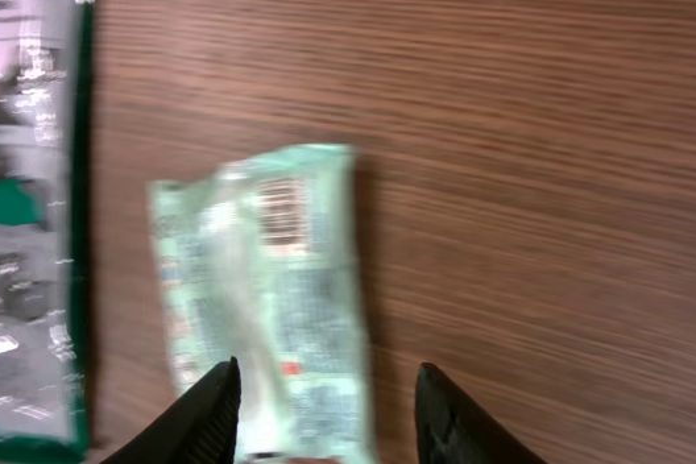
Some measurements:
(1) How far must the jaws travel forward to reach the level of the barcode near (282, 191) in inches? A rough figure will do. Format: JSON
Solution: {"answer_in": 3}
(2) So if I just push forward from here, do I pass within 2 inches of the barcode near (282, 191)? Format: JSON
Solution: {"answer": true}
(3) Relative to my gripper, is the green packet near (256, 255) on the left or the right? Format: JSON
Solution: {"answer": "left"}
